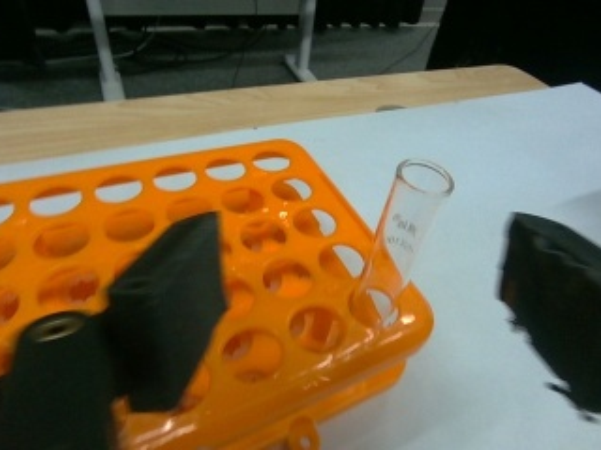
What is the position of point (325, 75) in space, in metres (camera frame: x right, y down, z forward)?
(0.114, -0.658, 1.794)

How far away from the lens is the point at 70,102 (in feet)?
4.686

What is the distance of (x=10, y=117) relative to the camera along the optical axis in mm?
310

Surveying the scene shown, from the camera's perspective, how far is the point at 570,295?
7.1 cm

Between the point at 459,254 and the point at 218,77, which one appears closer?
the point at 459,254

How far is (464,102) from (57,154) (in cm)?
34.0

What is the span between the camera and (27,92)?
1439 millimetres

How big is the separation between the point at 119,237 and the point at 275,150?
8.3 centimetres

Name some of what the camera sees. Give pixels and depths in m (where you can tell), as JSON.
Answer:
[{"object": "clear glass test tube", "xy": [406, 233]}, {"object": "orange rack", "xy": [115, 233], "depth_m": 0.156}]

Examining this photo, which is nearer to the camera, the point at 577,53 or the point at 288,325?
the point at 288,325

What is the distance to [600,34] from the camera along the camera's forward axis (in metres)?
0.901

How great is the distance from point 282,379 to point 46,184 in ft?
0.404

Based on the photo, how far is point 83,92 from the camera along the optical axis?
1.481 metres

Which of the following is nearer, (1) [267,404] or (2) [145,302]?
(2) [145,302]

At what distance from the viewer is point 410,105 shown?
40.2 cm

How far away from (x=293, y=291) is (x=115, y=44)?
1.906 meters

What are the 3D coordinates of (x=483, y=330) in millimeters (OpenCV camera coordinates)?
(91, 53, 197)

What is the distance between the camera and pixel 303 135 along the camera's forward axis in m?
0.303
